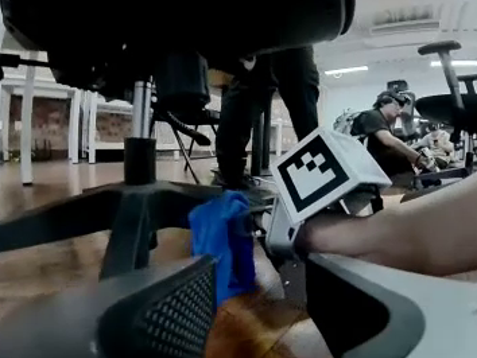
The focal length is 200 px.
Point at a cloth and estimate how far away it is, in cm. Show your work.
Pixel: (224, 236)
Opposite edges: (191, 251), (253, 245)
Size in the image = √((253 − 191)² + (251 − 245)²) = 62 px
Actual size ≈ 7.8 cm
Depth = focal length × actual size / size in the image = 200 × 7.8 / 62 = 25.2 cm
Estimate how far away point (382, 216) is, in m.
0.149
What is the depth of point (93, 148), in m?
1.586
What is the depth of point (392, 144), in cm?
117.4
